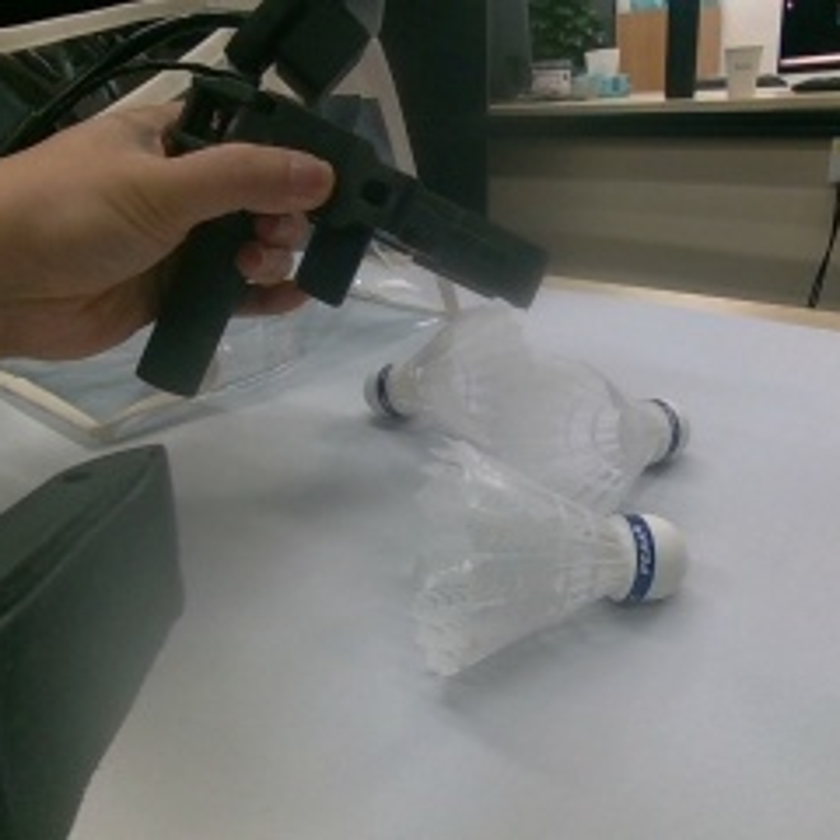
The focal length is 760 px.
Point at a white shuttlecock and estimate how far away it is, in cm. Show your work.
Position in the image: (530, 404)
Opposite edges: (421, 349), (666, 461)
Size in the image = sqrt((666 - 421)^2 + (461 - 349)^2) = 269 px
Real size ≈ 11.2 cm
Depth = focal length * real size / size in the image = 760 * 11.2 / 269 = 31.6 cm
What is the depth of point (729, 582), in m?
0.23
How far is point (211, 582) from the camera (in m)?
0.25
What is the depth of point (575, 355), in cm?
42.8
